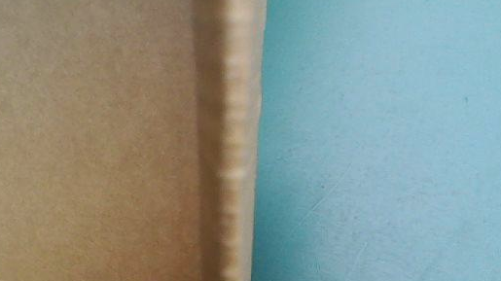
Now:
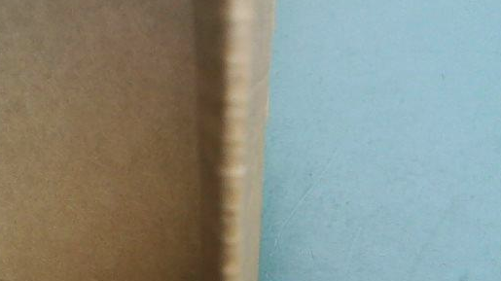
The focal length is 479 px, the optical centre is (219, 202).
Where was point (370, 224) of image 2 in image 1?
[376, 239]
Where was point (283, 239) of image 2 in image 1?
[289, 247]
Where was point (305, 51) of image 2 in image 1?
[329, 68]
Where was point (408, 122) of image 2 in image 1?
[425, 142]
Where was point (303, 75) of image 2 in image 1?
[324, 91]
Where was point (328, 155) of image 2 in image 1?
[341, 169]
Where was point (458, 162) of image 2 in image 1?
[473, 186]
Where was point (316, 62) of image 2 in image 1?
[339, 80]
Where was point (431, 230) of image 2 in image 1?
[438, 252]
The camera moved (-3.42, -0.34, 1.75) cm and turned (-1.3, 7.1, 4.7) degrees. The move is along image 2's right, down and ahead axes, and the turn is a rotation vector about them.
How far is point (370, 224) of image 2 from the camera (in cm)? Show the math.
Same point in image 1: (376, 239)
Lens distortion: small
With the camera's turn undone = (376, 239) rotated by (1.3, -7.1, -4.7) degrees = (314, 217)
Disparity in x = 314 − 370 = -56 px
Pixels from centre = 314 − 219 = 95 px
Depth = (focal length × move right − pixels from centre × move ahead) ÷ disparity = (479 × (-3.42) − 95 × 1.75) ÷ (-56) = (-1638.18 − 166.25) ÷ (-56) = -1804.43 ÷ (-56) = 32.2 cm
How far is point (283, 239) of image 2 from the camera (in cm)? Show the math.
Same point in image 1: (289, 247)
Lens distortion: small
With the camera's turn undone = (289, 247) rotated by (1.3, -7.1, -4.7) degrees = (232, 232)
Disparity in x = 232 − 283 = -51 px
Pixels from centre = 232 − 219 = 13 px
Depth = (focal length × move right − pixels from centre × move ahead) ÷ disparity = (479 × (-3.42) − 13 × 1.75) ÷ (-51) = (-1638.18 − 22.75) ÷ (-51) = -1660.93 ÷ (-51) = 32.6 cm
